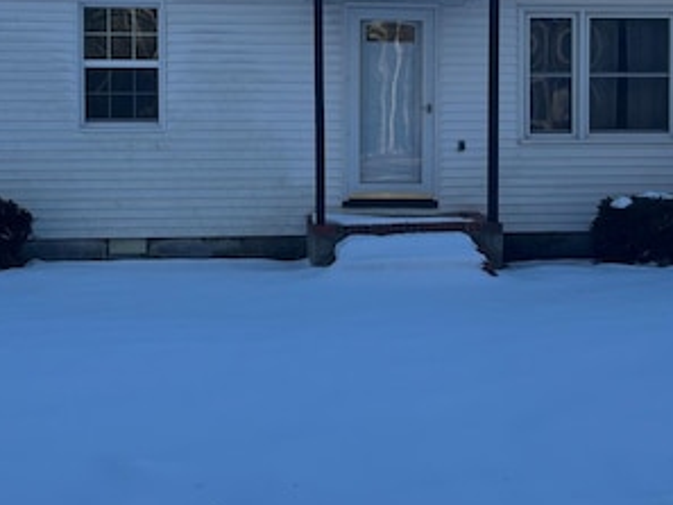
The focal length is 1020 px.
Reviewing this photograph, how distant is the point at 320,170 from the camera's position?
1082 cm

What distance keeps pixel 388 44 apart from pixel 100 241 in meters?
3.87

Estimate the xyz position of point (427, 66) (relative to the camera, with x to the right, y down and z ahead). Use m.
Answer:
(1.02, -2.10, 11.37)

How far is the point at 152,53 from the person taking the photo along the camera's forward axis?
11.1m

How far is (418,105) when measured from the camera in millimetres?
11453

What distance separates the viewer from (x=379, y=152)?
455 inches

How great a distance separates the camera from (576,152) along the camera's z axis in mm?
11504

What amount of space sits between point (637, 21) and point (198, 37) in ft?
16.4

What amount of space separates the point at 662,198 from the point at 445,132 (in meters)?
2.49

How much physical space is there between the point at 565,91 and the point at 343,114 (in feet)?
8.45

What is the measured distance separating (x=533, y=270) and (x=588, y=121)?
6.70 feet

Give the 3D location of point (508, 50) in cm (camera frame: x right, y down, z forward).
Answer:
(194, -227, 1128)

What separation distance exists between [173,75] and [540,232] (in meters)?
4.46

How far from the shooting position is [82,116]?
11123 mm

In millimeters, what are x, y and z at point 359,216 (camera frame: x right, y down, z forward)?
(249, -396, 11078)

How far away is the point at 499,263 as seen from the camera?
10.7 meters

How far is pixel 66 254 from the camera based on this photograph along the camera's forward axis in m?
11.4

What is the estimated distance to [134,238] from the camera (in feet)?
37.3
